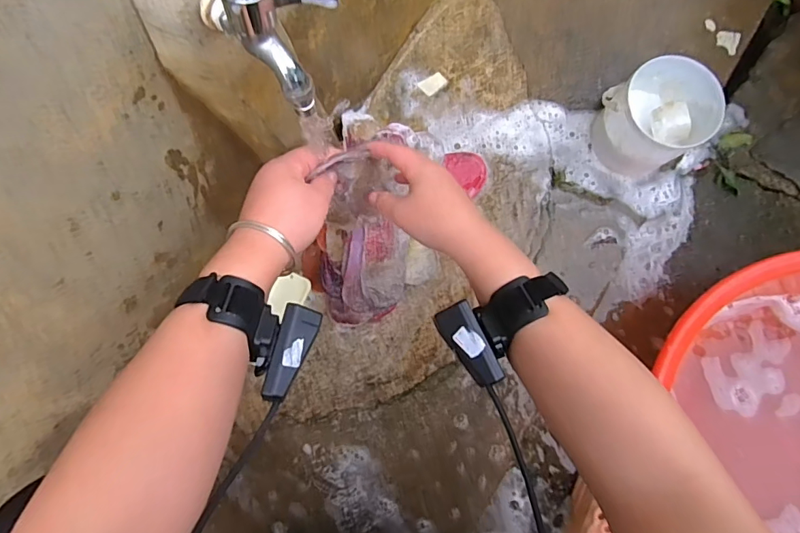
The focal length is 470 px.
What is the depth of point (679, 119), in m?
0.612
